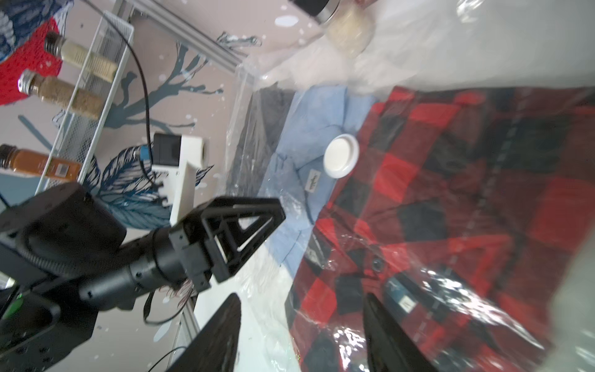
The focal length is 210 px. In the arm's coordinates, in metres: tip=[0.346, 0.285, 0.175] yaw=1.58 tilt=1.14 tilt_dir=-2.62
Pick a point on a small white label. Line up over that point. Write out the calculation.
Small white label: at (315, 173)
Spot straight below the gripper: (414, 299)
Offset right in the picture ≈ -0.109 m
Offset up in the picture ≈ 0.158 m
Picture right, in the arm's axes = (cos(yaw), sin(yaw)) = (cos(1.58), sin(1.58)) = (-0.009, 1.000)
Picture up, in the arm's axes = (-sin(yaw), cos(yaw)) = (-1.000, -0.009)
Move = offset right × picture right + offset up × picture up = -0.109 × (-0.009, 1.000) + 0.158 × (-1.000, -0.009) = (-0.157, -0.110) m
Goal = tip + move = (0.346, 0.285) + (-0.157, -0.110) = (0.189, 0.175) m
Distance to move = √((-0.157)² + (-0.110)²) = 0.192 m
Lined up before the move (within 0.02 m)? 0.192 ≥ 0.02, so no
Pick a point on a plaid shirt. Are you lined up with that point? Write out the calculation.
Plaid shirt: at (463, 200)
Spot straight below the gripper: (414, 299)
Offset right in the picture ≈ 0.056 m
Offset up in the picture ≈ 0.067 m
Picture right, in the arm's axes = (cos(yaw), sin(yaw)) = (cos(1.58), sin(1.58)) = (-0.009, 1.000)
Picture up, in the arm's axes = (-sin(yaw), cos(yaw)) = (-1.000, -0.009)
Move = offset right × picture right + offset up × picture up = 0.056 × (-0.009, 1.000) + 0.067 × (-1.000, -0.009) = (-0.068, 0.055) m
Goal = tip + move = (0.346, 0.285) + (-0.068, 0.055) = (0.278, 0.340) m
Distance to move = √((-0.068)² + 0.055²) = 0.087 m
Lined up (within 0.02 m)? 0.087 ≥ 0.02, so no
